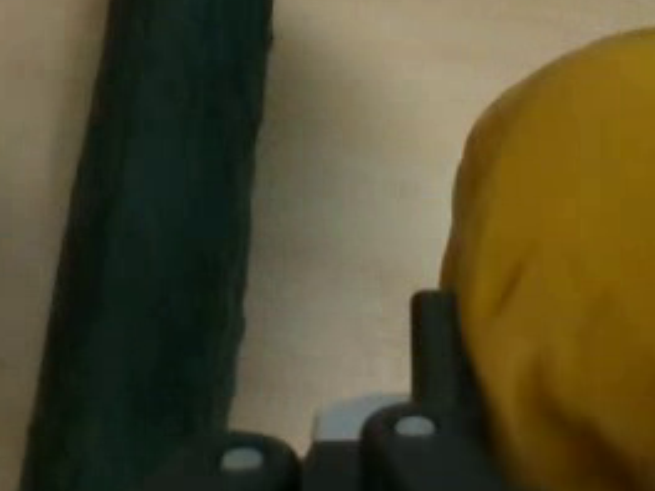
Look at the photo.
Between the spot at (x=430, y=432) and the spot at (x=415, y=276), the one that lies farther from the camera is the spot at (x=415, y=276).
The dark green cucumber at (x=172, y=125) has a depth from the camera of 0.296 meters.
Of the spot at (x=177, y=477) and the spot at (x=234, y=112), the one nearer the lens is the spot at (x=177, y=477).
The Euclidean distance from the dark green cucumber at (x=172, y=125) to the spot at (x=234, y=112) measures 0.014 meters.
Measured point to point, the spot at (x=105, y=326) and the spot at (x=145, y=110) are 0.043 meters apart.
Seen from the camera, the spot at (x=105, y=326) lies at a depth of 0.286 meters.
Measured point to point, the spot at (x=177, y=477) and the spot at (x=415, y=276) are 0.193 meters apart.
